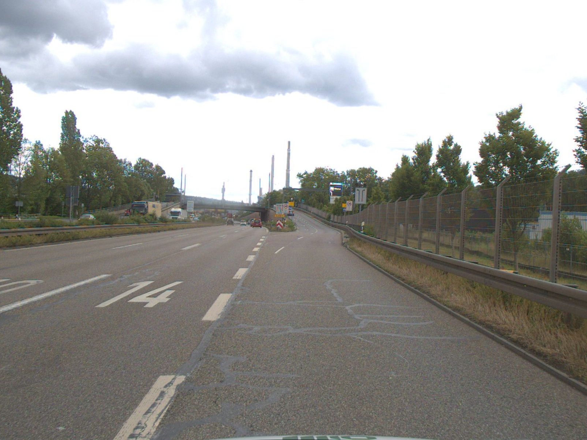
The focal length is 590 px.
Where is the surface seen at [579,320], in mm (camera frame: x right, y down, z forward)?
(3658, 1222, 7545)

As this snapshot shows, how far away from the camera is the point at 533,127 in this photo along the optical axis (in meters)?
17.9

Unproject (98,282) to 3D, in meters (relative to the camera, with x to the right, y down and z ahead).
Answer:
(-4.35, 1.34, 13.28)

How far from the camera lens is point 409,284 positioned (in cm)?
1328

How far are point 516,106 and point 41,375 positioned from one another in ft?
56.5

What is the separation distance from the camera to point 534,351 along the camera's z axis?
657cm

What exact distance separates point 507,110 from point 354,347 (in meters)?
14.2

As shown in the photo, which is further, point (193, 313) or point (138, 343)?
point (193, 313)

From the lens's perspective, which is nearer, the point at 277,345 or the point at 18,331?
the point at 277,345

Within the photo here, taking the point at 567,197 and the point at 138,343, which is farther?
the point at 567,197

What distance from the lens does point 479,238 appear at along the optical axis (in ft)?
43.7

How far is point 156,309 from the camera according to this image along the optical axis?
9.43m

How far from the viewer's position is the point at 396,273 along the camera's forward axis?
15.4m

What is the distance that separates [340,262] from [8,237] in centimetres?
1498

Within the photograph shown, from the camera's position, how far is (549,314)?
8.03 metres

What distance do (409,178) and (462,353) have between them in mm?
28607

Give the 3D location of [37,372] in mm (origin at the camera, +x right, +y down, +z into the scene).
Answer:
(-2418, 1377, 5625)

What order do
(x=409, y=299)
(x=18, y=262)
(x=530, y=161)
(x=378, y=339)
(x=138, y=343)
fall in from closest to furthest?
(x=138, y=343) → (x=378, y=339) → (x=409, y=299) → (x=530, y=161) → (x=18, y=262)

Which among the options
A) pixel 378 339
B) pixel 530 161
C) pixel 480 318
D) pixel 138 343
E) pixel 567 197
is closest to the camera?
pixel 138 343

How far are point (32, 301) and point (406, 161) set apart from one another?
115ft

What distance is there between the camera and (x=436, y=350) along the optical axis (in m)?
6.72

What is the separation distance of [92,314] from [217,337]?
2.62 m

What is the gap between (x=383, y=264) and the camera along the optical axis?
18.0 m
